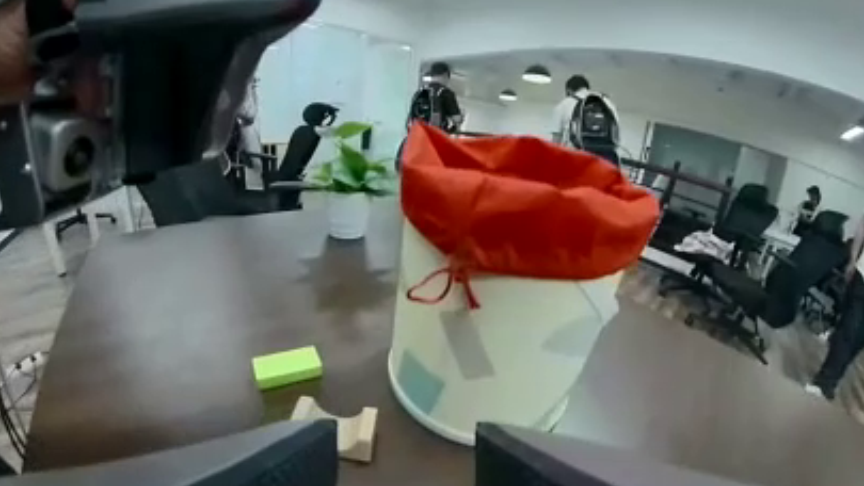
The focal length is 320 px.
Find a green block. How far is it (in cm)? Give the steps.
Position in the image: (301, 365)
Edge pixels: (254, 374), (319, 362)
Apparent size = √((319 − 254)² + (374 − 362)²) = 66 px
Real size ≈ 6.1 cm
Distance from the camera = focal length × real size ÷ apparent size = 320 × 6.1 ÷ 66 = 29.6 cm
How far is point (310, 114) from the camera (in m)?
1.706
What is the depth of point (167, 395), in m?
0.240
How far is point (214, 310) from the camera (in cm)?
36.9
